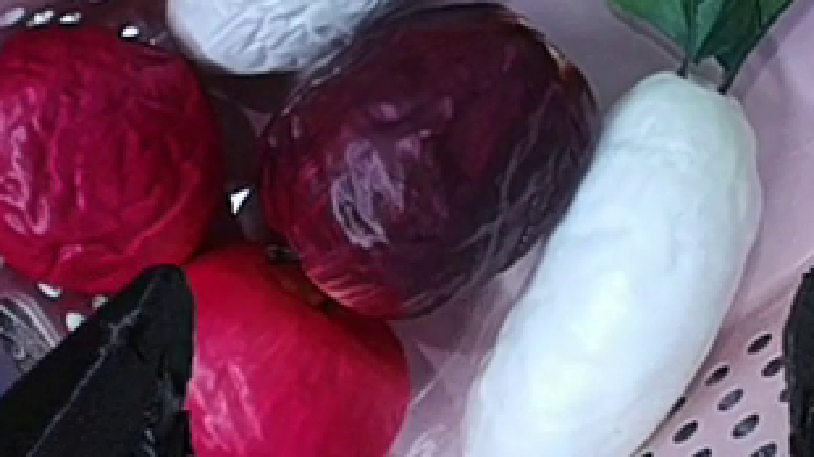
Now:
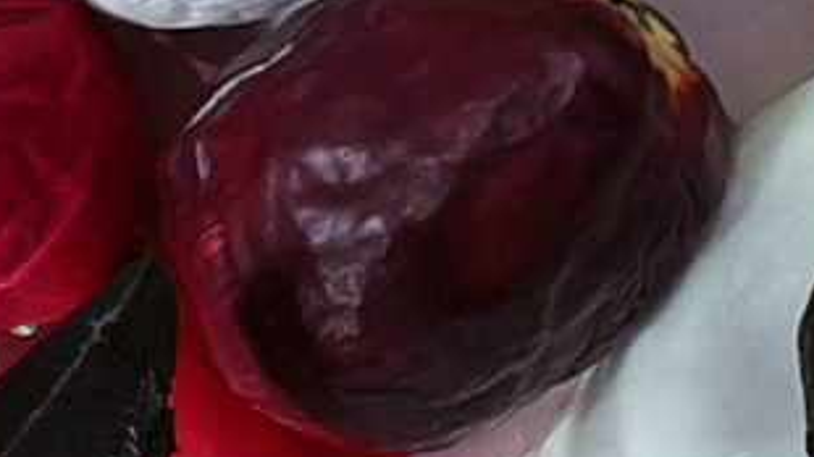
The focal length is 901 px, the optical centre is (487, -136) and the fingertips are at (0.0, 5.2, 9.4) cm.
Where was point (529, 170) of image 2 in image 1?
[491, 104]
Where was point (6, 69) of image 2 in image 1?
[155, 91]
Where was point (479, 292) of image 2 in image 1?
[467, 172]
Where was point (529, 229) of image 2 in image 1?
[492, 137]
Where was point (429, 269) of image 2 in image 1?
[442, 159]
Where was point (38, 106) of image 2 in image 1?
[173, 115]
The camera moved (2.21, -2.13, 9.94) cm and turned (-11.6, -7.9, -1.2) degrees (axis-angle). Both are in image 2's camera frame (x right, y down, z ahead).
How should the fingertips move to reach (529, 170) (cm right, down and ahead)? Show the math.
In image 1: (491, 104)
Lens distortion: small
Corrected for the turn = (491, 104) rotated by (11.6, 7.9, 1.2) degrees = (611, -81)
Disparity in y = -81 - 170 = -251 px
Pixels from centre = -81 - (-136) = 55 px
Depth = (focal length * move down - pixels from centre * move ahead) / disparity = (901 * (-2.13) - 55 * 9.94) / (-251) = (-1919.13 - 546.7) / (-251) = -2465.83 / (-251) = 9.8 cm
Right of the camera ≈ 0.5 cm
Down from the camera ≈ 3.5 cm
Offset = (right, down, depth) - fingertips = (0.5, 3.5, 9.8) - (0.0, 5.2, 9.4) = (0.5, -1.7, 0.4) cm
Would the fingertips close on that exact spot? maybe
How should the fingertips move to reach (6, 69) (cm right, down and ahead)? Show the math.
In image 1: (155, 91)
Lens distortion: too large to triangulate
Depth by eye ≈ 12.6 cm
Right of the camera ≈ -7.6 cm
Down from the camera ≈ 3.2 cm
Offset = (right, down, depth) - fingertips = (-7.6, 3.2, 12.6) - (0.0, 5.2, 9.4) = (-7.6, -2.0, 3.2) cm
Would the fingertips close on that exact spot? no
